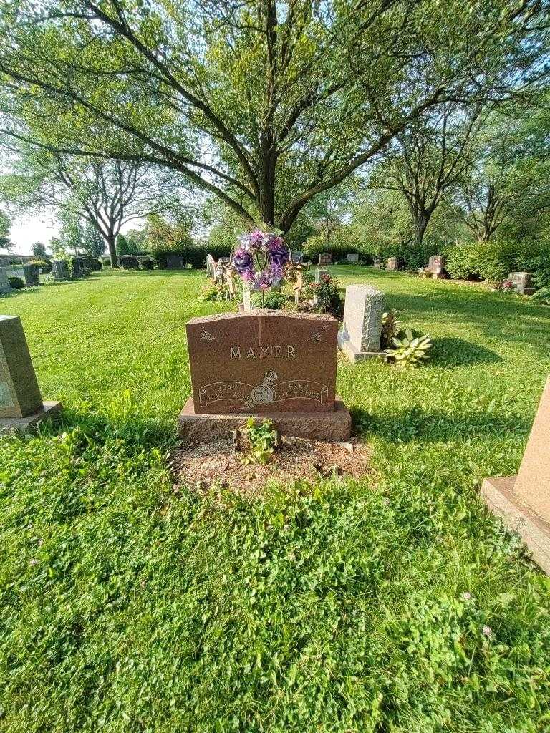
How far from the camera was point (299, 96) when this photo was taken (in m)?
8.55

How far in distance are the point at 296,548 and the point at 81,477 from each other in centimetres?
193

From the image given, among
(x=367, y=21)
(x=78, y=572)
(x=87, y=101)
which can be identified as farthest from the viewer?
(x=87, y=101)

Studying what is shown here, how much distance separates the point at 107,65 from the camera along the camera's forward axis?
804 centimetres

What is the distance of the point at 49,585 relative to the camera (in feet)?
6.60

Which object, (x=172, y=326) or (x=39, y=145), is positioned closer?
(x=172, y=326)

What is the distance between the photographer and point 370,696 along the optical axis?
57.4 inches

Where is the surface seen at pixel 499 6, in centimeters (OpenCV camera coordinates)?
(376, -605, 550)

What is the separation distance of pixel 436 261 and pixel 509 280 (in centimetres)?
560

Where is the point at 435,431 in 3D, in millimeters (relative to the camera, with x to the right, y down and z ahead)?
(1652, 673, 3373)

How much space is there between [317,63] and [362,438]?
359 inches

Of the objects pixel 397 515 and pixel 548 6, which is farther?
pixel 548 6

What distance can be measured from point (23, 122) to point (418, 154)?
2087 cm

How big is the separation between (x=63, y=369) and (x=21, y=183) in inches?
1187

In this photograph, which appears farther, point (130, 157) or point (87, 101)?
point (130, 157)

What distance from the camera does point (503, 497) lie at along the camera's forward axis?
7.43 ft

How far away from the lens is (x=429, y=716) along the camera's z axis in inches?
54.7

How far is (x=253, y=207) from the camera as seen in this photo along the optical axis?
54.3 ft

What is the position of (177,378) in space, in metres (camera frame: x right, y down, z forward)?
(-1.44, 0.18, 4.86)

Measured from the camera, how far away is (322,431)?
10.6 feet

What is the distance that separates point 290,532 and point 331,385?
4.63ft

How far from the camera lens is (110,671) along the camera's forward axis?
1.59 meters

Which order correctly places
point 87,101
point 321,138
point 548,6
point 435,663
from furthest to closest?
1. point 321,138
2. point 87,101
3. point 548,6
4. point 435,663
